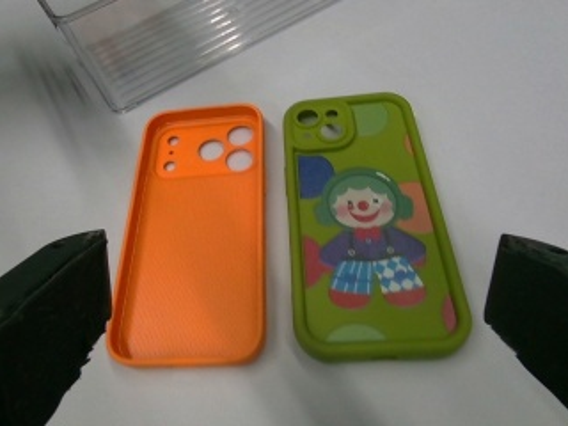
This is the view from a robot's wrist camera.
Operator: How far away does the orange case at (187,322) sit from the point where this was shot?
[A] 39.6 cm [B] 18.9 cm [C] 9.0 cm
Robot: B
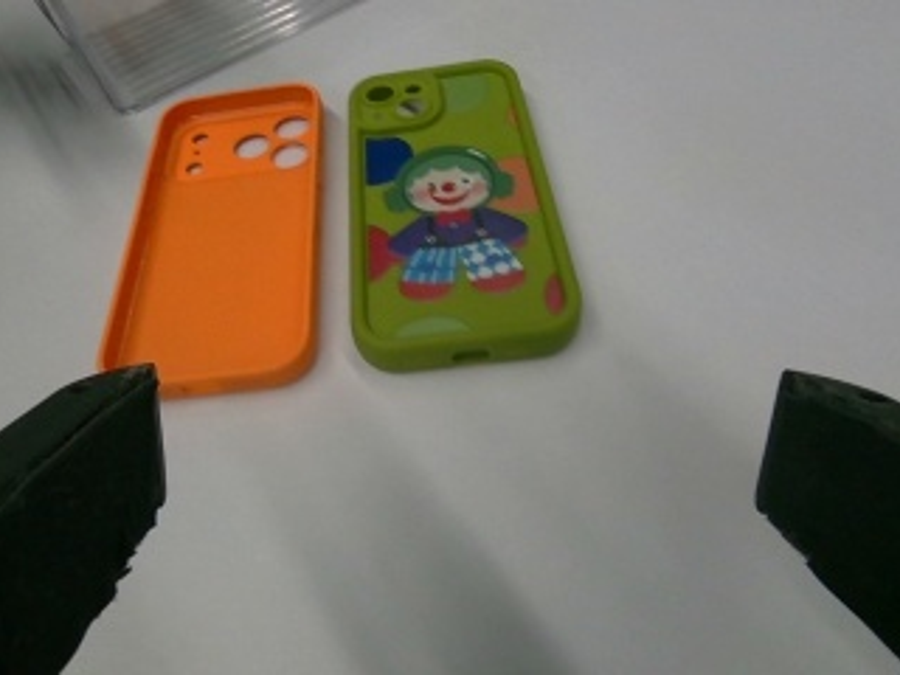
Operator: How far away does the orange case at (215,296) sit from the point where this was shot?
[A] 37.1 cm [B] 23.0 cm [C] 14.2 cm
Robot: B
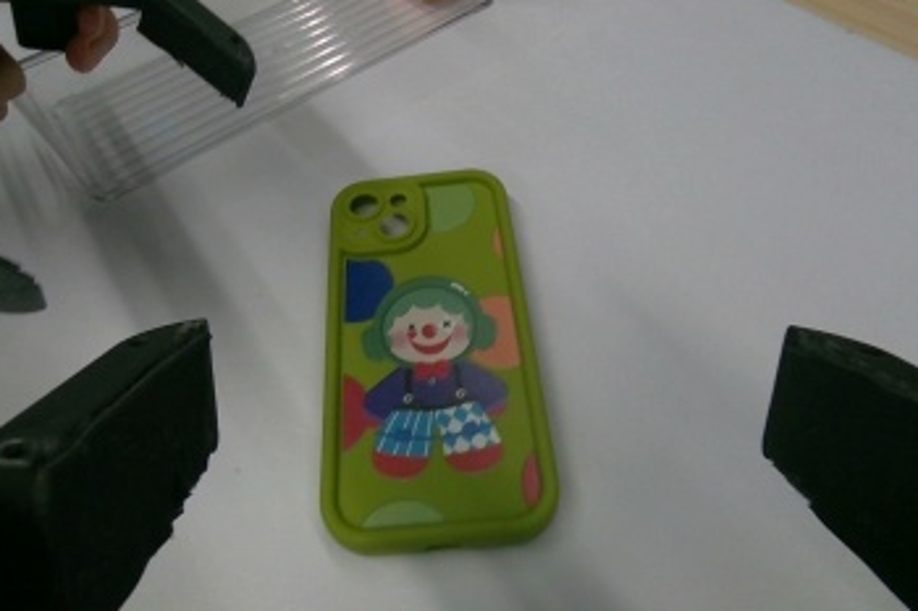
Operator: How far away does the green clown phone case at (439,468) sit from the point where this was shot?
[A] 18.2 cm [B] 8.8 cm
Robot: A
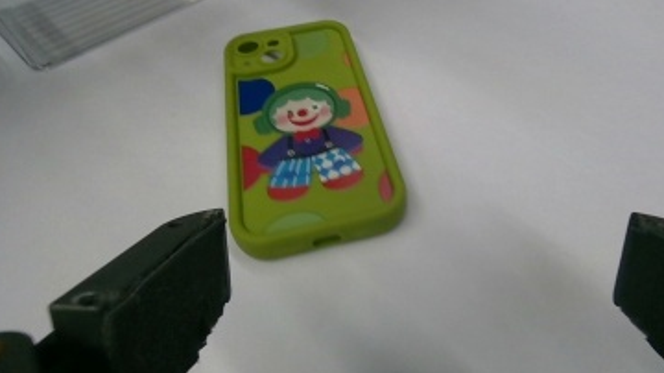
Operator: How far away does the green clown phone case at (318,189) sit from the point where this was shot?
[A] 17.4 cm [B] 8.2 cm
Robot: A
